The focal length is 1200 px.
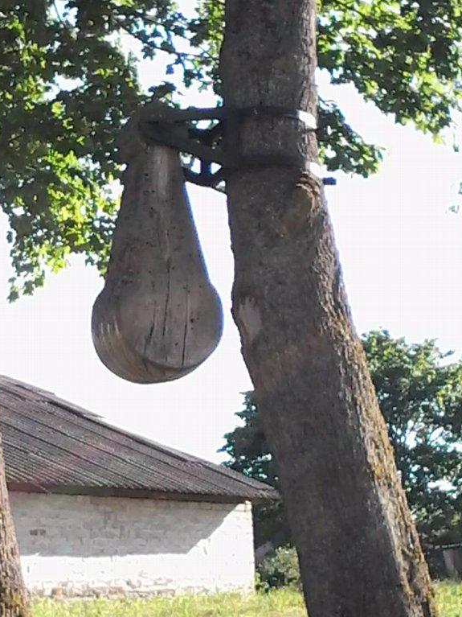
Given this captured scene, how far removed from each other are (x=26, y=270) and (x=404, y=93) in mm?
4323

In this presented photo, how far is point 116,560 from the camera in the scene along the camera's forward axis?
16851 millimetres

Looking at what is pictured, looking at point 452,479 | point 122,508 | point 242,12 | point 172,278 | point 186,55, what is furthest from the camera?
point 452,479

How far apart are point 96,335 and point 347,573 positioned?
171 centimetres

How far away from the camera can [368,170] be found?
9.97 m

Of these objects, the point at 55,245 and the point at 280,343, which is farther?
the point at 55,245

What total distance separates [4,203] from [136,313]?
523cm

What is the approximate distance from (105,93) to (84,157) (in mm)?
1096

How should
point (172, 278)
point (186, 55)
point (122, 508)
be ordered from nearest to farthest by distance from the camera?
point (172, 278) → point (186, 55) → point (122, 508)

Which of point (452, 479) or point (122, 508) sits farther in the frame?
point (452, 479)

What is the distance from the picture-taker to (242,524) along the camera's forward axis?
1954cm

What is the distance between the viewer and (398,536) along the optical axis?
5923 millimetres

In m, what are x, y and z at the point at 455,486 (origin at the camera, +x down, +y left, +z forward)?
(3.48, -4.39, 23.47)

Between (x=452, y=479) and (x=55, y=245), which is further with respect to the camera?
(x=452, y=479)

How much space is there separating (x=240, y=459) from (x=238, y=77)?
13896mm

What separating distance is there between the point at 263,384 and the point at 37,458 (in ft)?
34.9

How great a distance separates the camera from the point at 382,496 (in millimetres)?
5934

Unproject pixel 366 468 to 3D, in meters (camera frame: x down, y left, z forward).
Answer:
(0.79, -0.67, 5.93)

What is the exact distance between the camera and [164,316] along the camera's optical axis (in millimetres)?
5323

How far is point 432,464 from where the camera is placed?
74.2 feet

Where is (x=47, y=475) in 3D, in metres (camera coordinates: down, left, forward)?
(2.17, 2.41, 15.55)

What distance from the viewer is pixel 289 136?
6327mm

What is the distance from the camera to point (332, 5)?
10332 mm
